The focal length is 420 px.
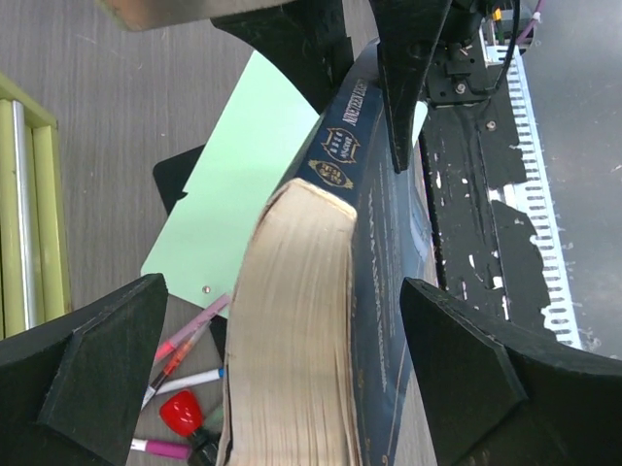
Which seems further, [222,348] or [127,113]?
[127,113]

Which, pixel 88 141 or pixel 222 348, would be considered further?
pixel 88 141

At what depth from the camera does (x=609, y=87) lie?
1.648 feet

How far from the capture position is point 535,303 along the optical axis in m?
0.441

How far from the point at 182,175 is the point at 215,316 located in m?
0.163

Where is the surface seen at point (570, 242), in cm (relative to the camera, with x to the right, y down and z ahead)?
(27.5, 1.0, 45.8)

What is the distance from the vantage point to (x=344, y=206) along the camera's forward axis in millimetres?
92

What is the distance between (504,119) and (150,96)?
0.412 m

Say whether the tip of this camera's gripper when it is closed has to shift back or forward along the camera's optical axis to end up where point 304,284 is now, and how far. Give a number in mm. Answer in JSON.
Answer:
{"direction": "back", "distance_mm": 49}

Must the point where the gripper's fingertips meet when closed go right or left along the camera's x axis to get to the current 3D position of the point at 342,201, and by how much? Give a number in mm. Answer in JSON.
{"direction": "right", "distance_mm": 18}

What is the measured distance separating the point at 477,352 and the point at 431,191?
39.7cm

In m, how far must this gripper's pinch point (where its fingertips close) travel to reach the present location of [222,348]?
0.303

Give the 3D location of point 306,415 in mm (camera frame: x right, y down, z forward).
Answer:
(-1, 49, 112)

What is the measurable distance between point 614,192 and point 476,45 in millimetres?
225

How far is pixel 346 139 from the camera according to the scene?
0.116 meters

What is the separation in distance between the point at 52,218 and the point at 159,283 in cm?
37.0

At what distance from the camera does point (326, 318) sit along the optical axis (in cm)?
10.3

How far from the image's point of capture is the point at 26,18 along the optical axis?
19.97 inches

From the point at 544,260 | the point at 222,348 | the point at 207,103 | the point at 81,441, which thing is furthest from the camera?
the point at 207,103

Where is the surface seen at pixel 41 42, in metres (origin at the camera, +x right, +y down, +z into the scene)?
(-0.335, -0.237, 0.500)

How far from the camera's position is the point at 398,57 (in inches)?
5.68

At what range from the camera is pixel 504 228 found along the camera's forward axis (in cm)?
46.0

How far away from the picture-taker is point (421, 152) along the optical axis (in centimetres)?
48.4

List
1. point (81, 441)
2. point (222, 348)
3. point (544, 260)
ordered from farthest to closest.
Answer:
point (544, 260) → point (222, 348) → point (81, 441)

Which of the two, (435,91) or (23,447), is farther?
(435,91)

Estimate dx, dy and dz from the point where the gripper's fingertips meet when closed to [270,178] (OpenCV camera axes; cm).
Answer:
(-3.4, -8.0, 31.6)

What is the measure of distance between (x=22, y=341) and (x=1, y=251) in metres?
0.353
